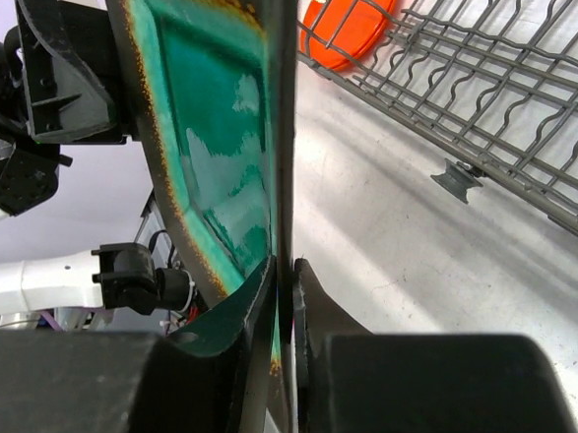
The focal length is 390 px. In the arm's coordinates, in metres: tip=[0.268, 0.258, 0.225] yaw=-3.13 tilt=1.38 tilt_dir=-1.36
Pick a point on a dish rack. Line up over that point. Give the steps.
Dish rack: pixel (497, 71)
Where the gripper would land: (497, 326)
Error right in the picture ≈ 0.046 m
Error up in the picture ≈ 0.202 m
Picture right, in the arm's axes = (cos(yaw), sin(yaw)) = (cos(-3.13), sin(-3.13)) = (-1.000, -0.012)
Picture up, in the arm's axes = (-sin(yaw), cos(yaw)) = (0.012, -1.000)
Move = error right · picture right + error up · picture up = 0.046 · (-1.000, -0.012) + 0.202 · (0.012, -1.000) = (-0.044, -0.203) m
Target = tip + move = (0.268, 0.258) + (-0.044, -0.203) = (0.224, 0.055) m
Length of the move = √((-0.044)² + (-0.203)²) = 0.208 m
Already lined up (within 0.02 m)? 0.208 ≥ 0.02, so no
